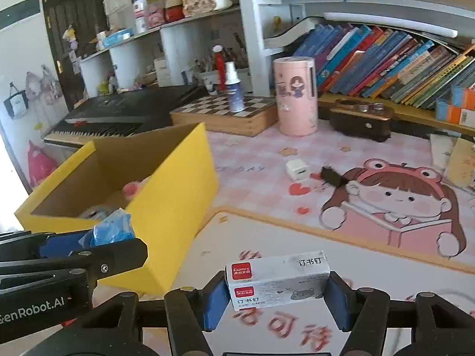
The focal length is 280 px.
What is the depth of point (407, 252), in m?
0.303
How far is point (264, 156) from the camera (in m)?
0.511
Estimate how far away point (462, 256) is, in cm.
28.4
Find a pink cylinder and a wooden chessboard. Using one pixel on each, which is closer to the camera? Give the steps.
Pink cylinder: at (295, 73), depth ≈ 48.1 cm
Wooden chessboard: at (210, 109), depth ≈ 63.6 cm
Compare the depths: 48.1 < 63.6
Closer to the camera: pink cylinder
